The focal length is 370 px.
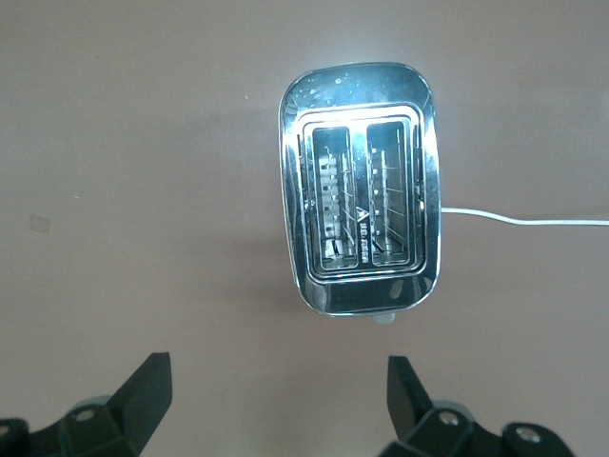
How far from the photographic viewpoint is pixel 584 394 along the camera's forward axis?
0.592 metres

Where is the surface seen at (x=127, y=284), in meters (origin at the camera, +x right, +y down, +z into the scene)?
(-0.277, 0.084, 0.567)

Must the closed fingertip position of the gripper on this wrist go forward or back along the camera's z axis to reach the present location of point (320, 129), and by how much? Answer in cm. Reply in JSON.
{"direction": "forward", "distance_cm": 19.0}

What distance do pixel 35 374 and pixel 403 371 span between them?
68.7 cm

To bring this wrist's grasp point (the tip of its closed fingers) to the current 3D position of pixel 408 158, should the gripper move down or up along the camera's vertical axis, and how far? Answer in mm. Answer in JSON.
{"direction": "up", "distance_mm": 130}

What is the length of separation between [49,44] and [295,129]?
418mm

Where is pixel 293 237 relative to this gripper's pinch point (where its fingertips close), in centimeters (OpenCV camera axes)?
(-0.3, -5.2, 21.0)

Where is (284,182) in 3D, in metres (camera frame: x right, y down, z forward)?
(-0.023, -0.048, 0.368)

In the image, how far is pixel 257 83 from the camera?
51.9 centimetres

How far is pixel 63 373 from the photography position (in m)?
0.592

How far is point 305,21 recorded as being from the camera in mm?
506

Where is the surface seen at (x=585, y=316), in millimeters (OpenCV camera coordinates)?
(435, 135, 570)

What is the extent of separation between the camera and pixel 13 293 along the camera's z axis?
1.869 ft

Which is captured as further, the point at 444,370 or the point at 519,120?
the point at 444,370

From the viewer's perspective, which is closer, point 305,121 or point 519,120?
point 305,121

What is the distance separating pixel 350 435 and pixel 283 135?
50.8cm

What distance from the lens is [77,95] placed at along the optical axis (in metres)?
0.523

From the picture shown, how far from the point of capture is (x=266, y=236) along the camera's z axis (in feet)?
1.816

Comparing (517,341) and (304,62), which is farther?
(517,341)

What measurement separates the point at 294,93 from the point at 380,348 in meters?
0.413

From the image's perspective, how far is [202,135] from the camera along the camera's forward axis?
0.531 metres

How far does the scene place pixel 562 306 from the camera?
56.7 centimetres

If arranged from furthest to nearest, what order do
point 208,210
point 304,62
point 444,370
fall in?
point 444,370 → point 208,210 → point 304,62

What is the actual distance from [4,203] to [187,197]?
27.7 cm

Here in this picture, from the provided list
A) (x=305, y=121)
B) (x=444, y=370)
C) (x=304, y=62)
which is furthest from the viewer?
(x=444, y=370)

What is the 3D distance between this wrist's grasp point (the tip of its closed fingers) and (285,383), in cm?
46.8
